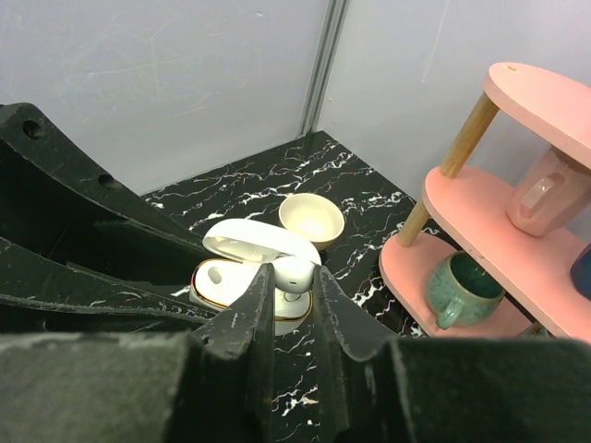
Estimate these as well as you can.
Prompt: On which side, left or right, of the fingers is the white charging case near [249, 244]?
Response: Left.

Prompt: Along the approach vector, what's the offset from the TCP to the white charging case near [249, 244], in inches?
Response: Roughly 0.5 inches.

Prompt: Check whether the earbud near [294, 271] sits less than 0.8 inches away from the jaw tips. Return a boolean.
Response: True

